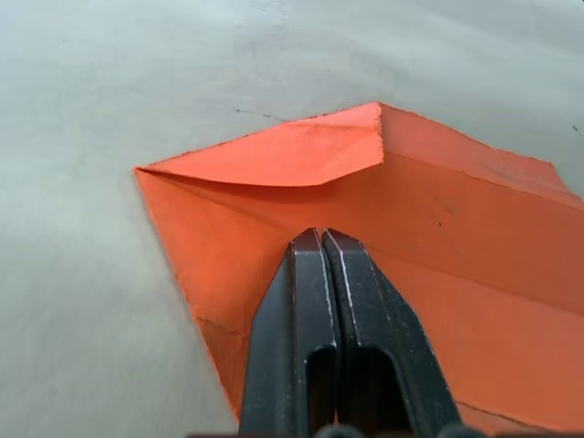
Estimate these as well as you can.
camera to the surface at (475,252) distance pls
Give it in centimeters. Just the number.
11.3
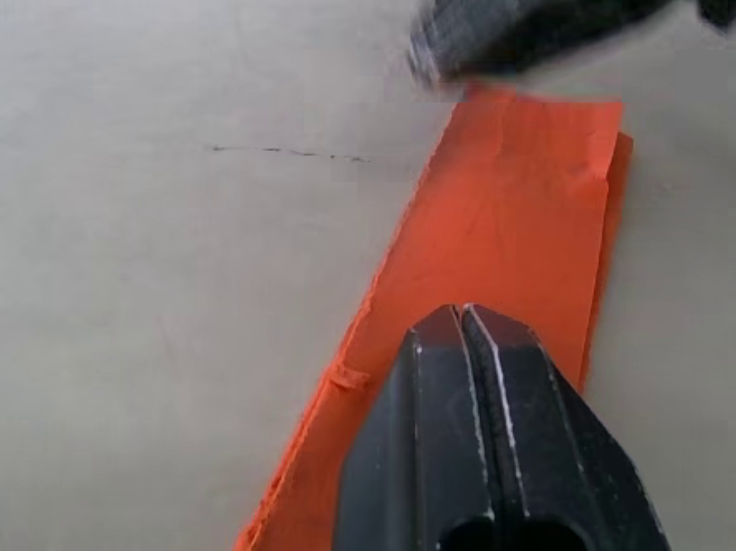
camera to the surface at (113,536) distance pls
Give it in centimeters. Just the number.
9.6
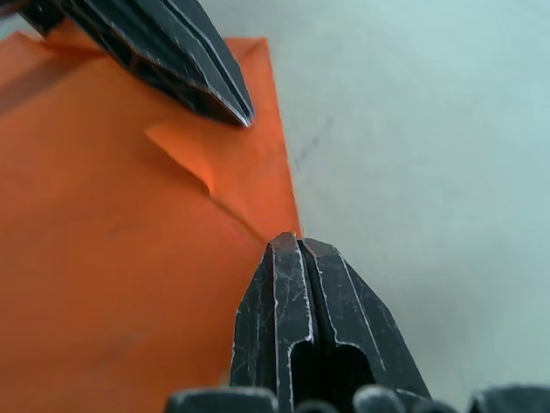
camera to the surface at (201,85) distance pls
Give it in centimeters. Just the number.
11.2
